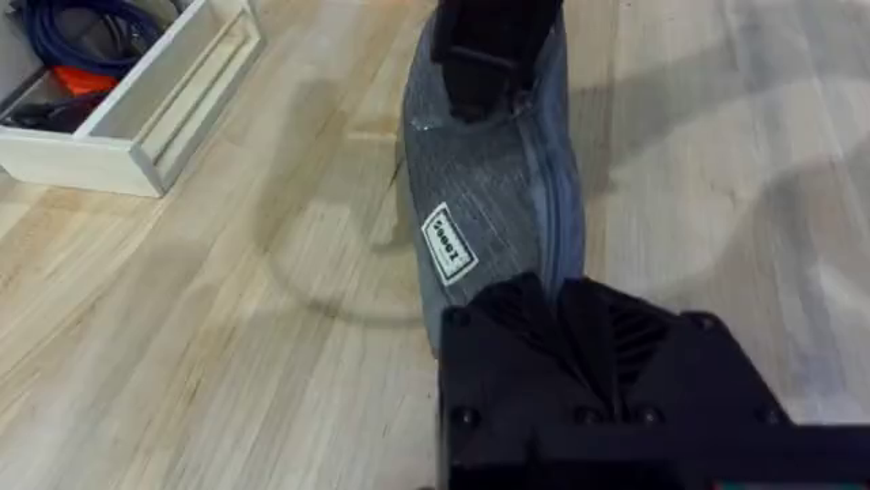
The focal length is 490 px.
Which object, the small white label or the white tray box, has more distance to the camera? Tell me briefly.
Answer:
Farther: the white tray box
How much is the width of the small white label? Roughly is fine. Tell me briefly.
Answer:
Just about 18 mm.
